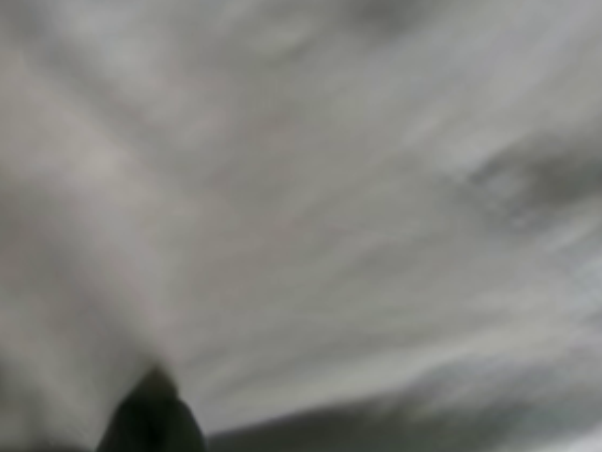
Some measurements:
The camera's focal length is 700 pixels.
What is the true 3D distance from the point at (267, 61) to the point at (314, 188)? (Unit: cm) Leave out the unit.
1.7
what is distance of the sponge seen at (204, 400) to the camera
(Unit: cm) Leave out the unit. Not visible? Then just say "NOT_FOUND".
NOT_FOUND
